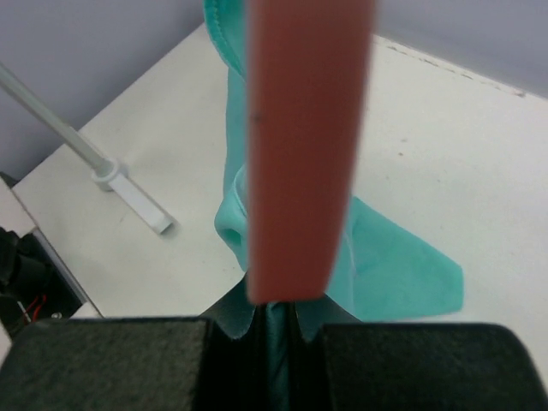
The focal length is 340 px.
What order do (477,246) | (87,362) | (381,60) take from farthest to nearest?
(381,60) → (477,246) → (87,362)

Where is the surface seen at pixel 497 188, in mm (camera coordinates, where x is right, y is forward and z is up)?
(311, 479, 32)

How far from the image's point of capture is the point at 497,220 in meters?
0.46

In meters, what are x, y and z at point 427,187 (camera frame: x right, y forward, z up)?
(0.219, 0.500, 0.034)

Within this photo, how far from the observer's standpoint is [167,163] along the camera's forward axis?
2.039 feet

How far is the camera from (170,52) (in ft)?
2.50

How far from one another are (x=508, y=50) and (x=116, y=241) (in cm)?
72.5

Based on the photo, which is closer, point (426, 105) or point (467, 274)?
point (467, 274)

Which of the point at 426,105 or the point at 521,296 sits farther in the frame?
the point at 426,105

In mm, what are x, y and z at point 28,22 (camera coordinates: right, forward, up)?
(-446, 590, 333)

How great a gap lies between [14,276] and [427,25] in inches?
31.37

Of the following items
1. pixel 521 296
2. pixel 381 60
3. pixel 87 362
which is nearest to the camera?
pixel 87 362

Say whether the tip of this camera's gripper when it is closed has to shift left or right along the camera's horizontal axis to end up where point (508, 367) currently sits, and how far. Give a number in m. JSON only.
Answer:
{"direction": "right", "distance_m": 0.023}

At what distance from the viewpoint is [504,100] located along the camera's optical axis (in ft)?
1.77

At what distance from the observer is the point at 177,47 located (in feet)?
2.51

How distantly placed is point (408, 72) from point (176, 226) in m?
0.49

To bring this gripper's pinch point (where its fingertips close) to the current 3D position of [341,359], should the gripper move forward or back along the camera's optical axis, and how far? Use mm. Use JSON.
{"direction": "back", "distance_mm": 117}

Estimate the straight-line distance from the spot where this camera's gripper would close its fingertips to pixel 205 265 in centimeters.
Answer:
38.9

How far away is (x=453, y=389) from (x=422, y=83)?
2.126ft

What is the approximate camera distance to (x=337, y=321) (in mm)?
77

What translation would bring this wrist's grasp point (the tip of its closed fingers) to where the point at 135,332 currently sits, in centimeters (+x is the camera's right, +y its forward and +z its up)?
(-1.3, -11.6, 0.6)

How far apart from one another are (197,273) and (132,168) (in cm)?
26.3

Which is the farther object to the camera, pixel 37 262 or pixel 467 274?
pixel 37 262

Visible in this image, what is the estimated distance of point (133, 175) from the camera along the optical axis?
0.63m

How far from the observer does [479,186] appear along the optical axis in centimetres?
48.5

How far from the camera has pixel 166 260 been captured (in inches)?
20.97

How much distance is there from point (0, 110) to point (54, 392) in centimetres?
81.6
